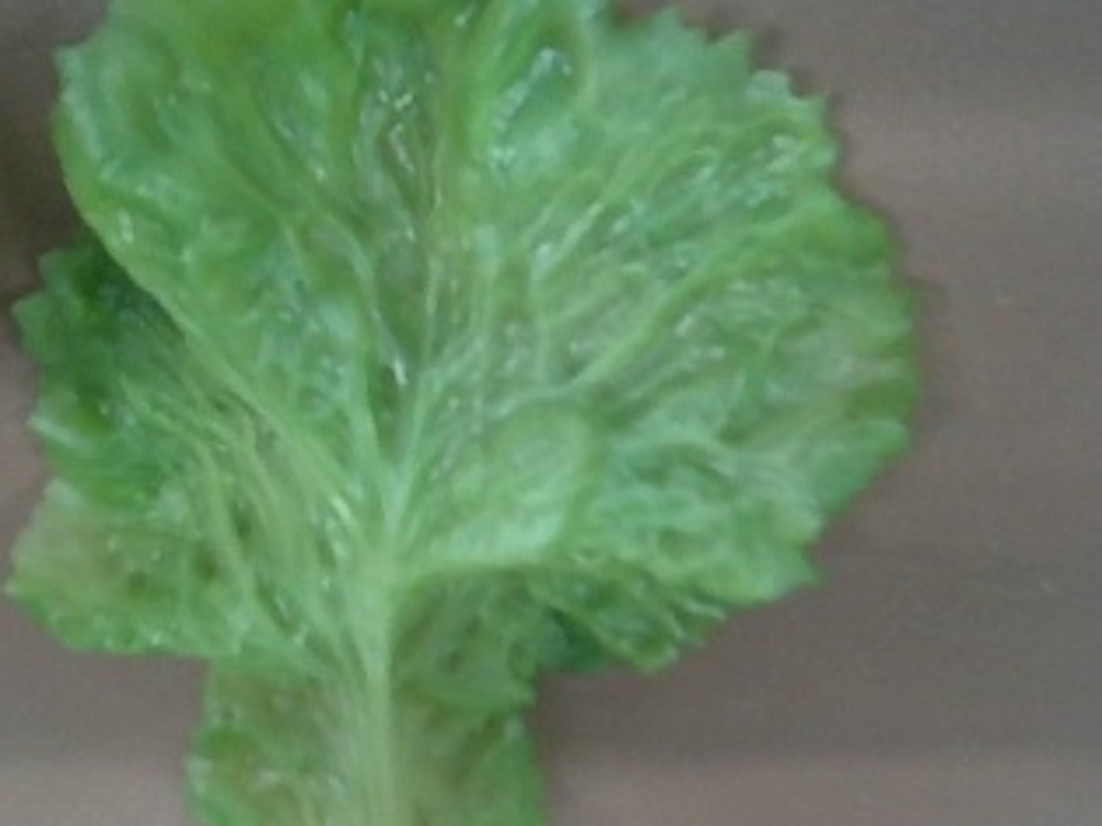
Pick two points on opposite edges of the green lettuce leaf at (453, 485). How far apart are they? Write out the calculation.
Real size ~ 10.7 cm
Endpoints: (77, 241), (693, 641)
Apparent size = sqrt((693 - 77)**2 + (641 - 241)**2) = 734 px
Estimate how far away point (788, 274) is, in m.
0.173
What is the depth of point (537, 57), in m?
0.158
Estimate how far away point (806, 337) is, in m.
0.176
